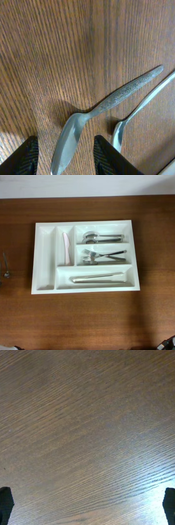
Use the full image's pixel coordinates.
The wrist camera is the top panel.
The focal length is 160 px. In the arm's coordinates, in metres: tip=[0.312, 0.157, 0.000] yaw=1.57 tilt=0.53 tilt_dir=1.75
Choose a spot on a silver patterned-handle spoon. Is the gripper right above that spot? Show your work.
Silver patterned-handle spoon: at (115, 99)
Spot straight below the gripper: (56, 132)
Error right in the picture ≈ 0.052 m
Error up in the picture ≈ 0.013 m
Picture right, in the arm's axes = (cos(yaw), sin(yaw)) = (cos(1.57), sin(1.57)) = (0.001, 1.000)
Picture up, in the arm's axes = (-sin(yaw), cos(yaw)) = (-1.000, 0.001)
Move = error right × picture right + error up × picture up = 0.052 × (0.001, 1.000) + 0.013 × (-1.000, 0.001) = (-0.013, 0.052) m
Goal = tip + move = (0.312, 0.157) + (-0.013, 0.052) = (0.299, 0.209) m
Distance to move = √((-0.013)² + 0.052²) = 0.054 m
Lined up (within 0.02 m)? 0.054 ≥ 0.02, so no
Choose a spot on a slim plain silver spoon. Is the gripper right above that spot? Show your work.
Slim plain silver spoon: at (152, 95)
Spot straight below the gripper: (56, 132)
Error right in the picture ≈ 0.106 m
Error up in the picture ≈ 0.005 m
Picture right, in the arm's axes = (cos(yaw), sin(yaw)) = (cos(1.57), sin(1.57)) = (0.001, 1.000)
Picture up, in the arm's axes = (-sin(yaw), cos(yaw)) = (-1.000, 0.001)
Move = error right × picture right + error up × picture up = 0.106 × (0.001, 1.000) + 0.005 × (-1.000, 0.001) = (-0.005, 0.106) m
Goal = tip + move = (0.312, 0.157) + (-0.005, 0.106) = (0.307, 0.263) m
Distance to move = √((-0.005)² + 0.106²) = 0.106 m
Lined up (within 0.02 m)? 0.106 ≥ 0.02, so no
